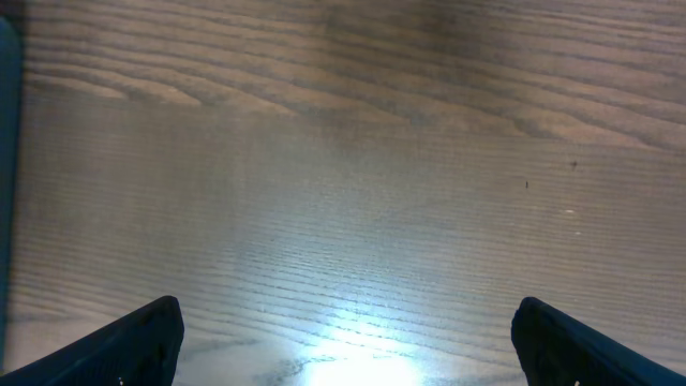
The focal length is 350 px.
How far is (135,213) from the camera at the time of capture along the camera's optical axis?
10.93 inches

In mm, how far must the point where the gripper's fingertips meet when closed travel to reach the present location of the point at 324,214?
177

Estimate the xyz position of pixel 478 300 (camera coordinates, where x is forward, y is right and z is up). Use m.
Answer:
(0.268, 0.102, -0.082)

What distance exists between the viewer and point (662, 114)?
10.03 inches

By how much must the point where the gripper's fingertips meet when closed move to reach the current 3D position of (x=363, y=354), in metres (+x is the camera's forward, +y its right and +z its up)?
(0.179, 0.015, -0.093)

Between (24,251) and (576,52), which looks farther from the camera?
(24,251)

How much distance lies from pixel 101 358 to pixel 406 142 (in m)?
0.23

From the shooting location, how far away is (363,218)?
0.27m

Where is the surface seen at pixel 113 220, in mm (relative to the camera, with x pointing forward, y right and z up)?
(279, -188, -21)

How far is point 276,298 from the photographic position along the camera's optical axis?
0.28m

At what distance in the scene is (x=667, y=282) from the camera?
0.26 metres

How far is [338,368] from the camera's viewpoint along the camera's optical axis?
0.28 metres

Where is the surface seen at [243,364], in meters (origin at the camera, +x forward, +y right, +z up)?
(0.279, -0.082, -0.137)

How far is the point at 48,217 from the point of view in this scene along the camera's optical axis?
281 mm

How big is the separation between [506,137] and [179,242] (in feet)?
0.88

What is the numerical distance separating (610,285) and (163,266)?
349mm

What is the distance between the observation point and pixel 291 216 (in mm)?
272

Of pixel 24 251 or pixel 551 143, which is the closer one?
pixel 551 143

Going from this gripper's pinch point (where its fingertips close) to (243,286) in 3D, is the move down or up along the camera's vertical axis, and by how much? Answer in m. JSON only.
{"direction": "down", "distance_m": 0.040}

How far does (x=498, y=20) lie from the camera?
10.12 inches

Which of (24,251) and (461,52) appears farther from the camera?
(24,251)

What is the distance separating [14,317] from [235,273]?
19.2 cm

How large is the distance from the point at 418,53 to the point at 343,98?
65 millimetres

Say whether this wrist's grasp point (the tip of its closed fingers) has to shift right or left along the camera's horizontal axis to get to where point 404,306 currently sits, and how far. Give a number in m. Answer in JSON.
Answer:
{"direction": "right", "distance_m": 0.046}

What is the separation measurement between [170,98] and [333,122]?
0.427 feet
